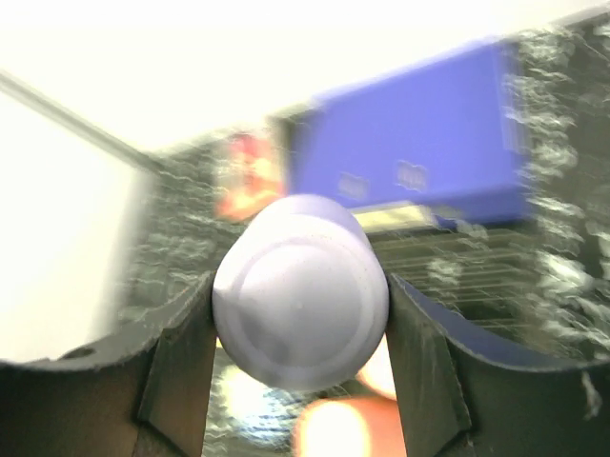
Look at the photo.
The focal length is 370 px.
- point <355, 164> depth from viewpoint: 54 cm
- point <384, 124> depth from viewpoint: 56 cm
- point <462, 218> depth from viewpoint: 46 cm
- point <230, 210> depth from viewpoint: 75 cm
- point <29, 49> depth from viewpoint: 67 cm
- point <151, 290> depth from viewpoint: 80 cm
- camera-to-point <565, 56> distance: 49 cm
